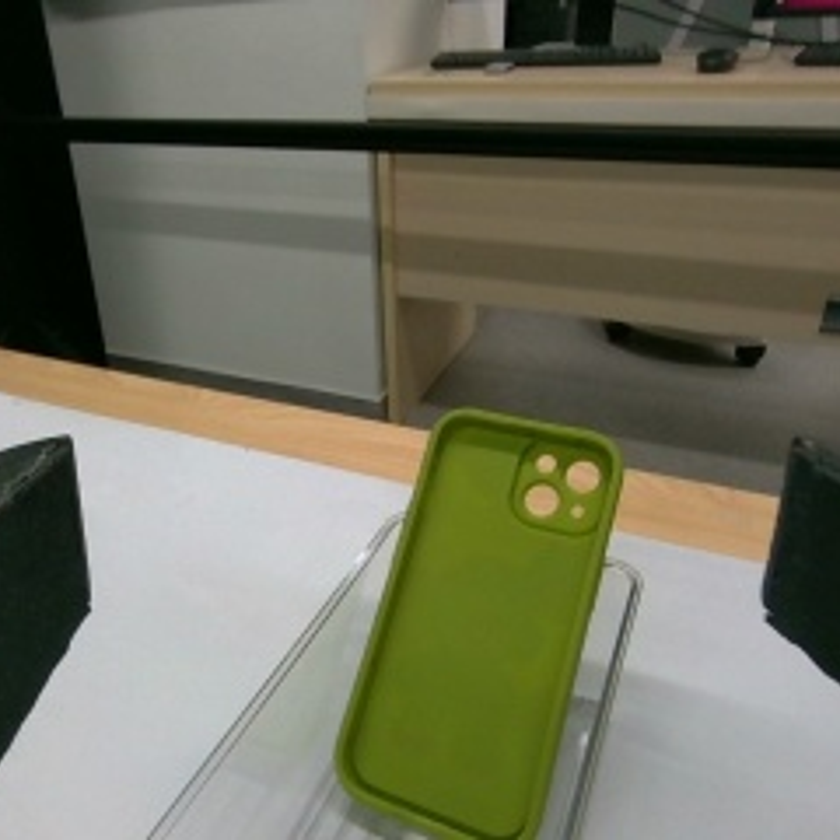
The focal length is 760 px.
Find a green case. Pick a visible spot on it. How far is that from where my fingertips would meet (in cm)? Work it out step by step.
Where the fingertips would meet: at (415, 463), depth ≈ 11.2 cm
Green case: at (456, 708), depth ≈ 27.3 cm
Ahead = object depth - fingertip depth = 27.3 - 11.2 = 16.1 cm
Right of the fingertips ≈ 2.8 cm
Down from the fingertips ≈ 9.8 cm
Distance = √(ahead² + right² + down²) = √(16.1² + 2.8² + 9.8²) = 19.1 cm
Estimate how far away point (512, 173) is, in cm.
137.2
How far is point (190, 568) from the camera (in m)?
0.40
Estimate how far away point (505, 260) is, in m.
1.46
